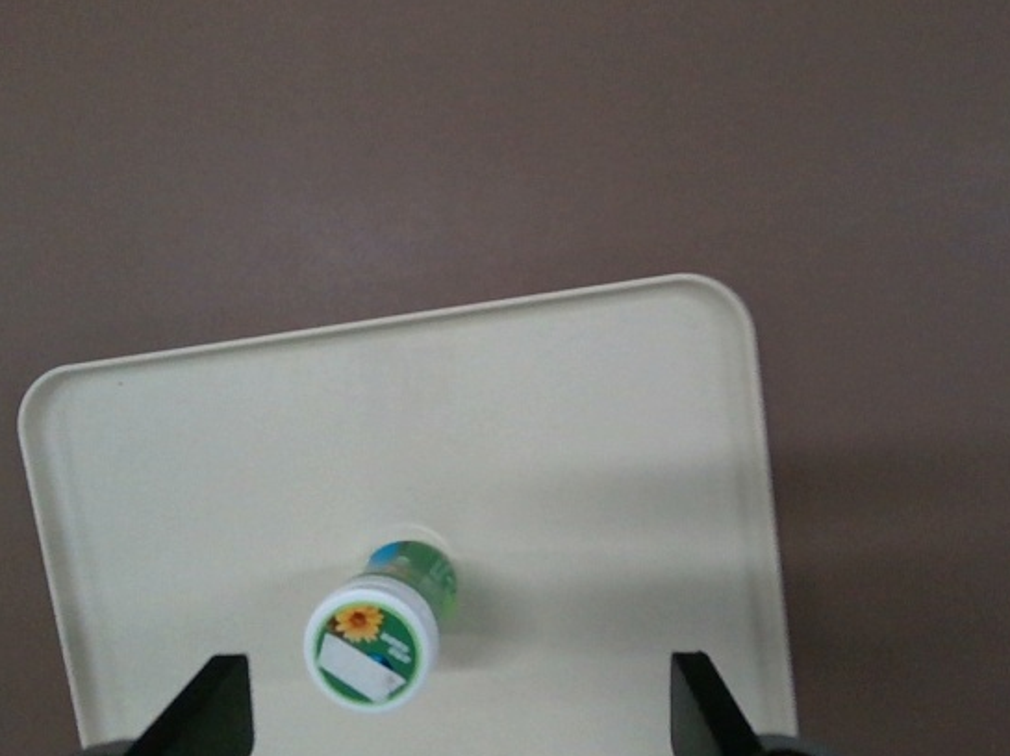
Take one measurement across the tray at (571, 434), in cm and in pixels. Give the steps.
Physical size ≈ 38.7 cm
Edge pixels: (60, 629), (771, 523)
Apparent size = sqrt((771 - 60)^2 + (629 - 523)^2) = 719 px
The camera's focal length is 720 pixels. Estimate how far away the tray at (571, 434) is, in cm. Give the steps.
Distance = focal length * physical size / apparent size = 720 * 38.7 / 719 = 38.8 cm
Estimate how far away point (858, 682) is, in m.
0.369
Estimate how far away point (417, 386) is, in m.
0.370
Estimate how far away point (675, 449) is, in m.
0.362
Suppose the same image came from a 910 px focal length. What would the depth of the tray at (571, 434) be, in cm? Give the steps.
Distance = focal length * physical size / apparent size = 910 * 38.7 / 719 = 49.0 cm
